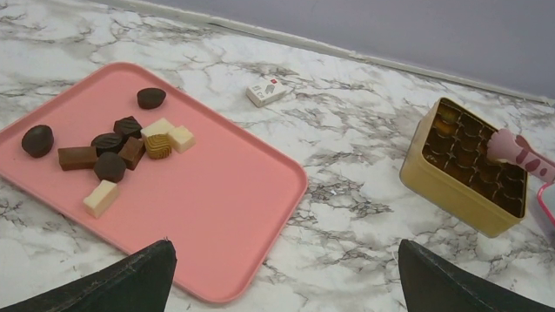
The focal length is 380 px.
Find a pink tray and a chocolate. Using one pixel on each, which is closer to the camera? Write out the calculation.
Pink tray: pixel (211, 198), depth ≈ 44.5 cm
Chocolate: pixel (37, 141), depth ≈ 39.1 cm
Depths: 39.1 < 44.5
Closer to the camera: chocolate
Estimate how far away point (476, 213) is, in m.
0.553
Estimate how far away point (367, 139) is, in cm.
59.9
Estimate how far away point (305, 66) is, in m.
0.646
